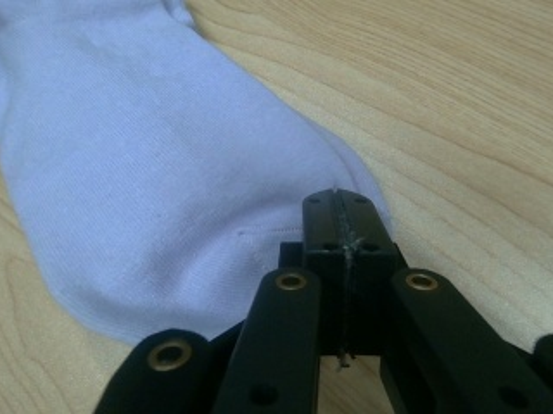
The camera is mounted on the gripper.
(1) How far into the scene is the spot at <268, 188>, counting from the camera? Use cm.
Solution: 9.5 cm, roughly.
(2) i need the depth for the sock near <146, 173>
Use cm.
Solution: Roughly 9.7 cm.
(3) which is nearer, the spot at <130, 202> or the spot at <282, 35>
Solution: The spot at <130, 202>, I think.
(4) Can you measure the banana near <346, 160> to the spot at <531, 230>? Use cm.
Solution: I can't answer that: there isn't a banana in the photo.
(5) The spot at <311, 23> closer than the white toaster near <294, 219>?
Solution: There isn't a white toaster in this view.
